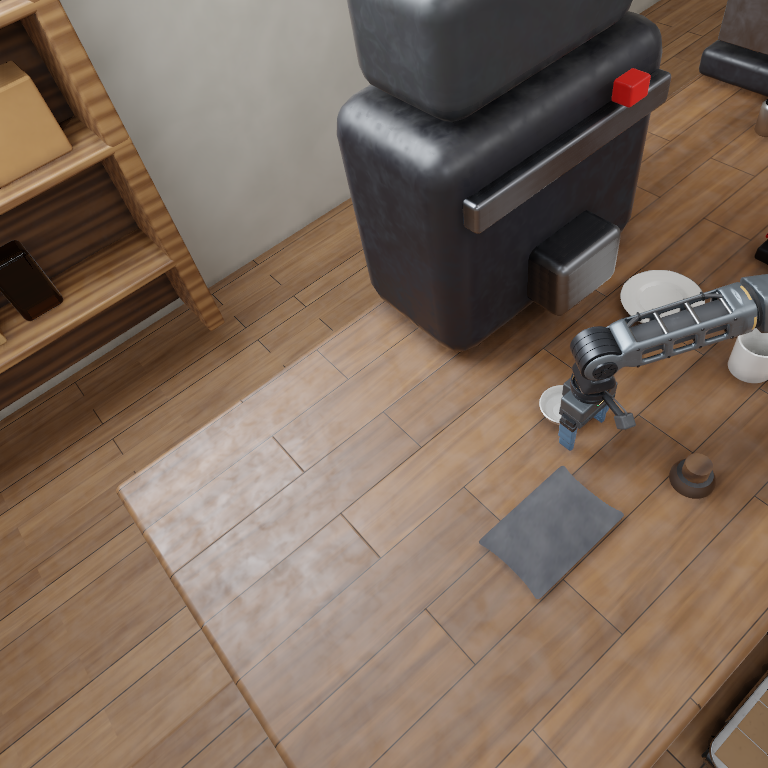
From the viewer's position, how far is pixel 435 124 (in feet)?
3.44

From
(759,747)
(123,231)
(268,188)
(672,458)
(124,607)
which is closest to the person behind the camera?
(672,458)

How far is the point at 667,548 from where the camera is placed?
1.09m

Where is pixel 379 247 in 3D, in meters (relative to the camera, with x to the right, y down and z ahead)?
(-0.009, -0.277, 1.313)

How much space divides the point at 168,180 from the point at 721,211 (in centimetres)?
199.8

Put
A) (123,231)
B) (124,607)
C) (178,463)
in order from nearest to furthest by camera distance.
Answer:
(178,463), (124,607), (123,231)

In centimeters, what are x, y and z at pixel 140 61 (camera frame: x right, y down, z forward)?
(-85.0, -112.5, 225.5)

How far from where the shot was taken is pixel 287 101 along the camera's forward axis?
106.78 inches

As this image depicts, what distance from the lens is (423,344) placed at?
56.32 inches

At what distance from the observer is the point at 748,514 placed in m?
1.10

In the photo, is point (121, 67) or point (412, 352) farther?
point (121, 67)

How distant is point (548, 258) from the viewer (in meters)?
1.25

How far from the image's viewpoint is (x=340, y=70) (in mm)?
2791

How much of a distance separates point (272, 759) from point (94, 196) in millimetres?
1869

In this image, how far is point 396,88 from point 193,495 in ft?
2.76

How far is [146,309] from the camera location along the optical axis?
2614 millimetres

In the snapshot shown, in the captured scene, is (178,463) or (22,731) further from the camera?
(22,731)

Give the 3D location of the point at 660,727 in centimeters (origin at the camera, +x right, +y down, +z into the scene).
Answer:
(40.0, 49.7, 93.5)

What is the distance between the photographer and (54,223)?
2184 millimetres

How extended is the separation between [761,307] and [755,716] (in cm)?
113.9

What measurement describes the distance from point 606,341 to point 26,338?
187.7cm

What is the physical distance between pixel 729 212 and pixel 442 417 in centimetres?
87.4

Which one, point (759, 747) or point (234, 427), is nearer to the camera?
point (234, 427)
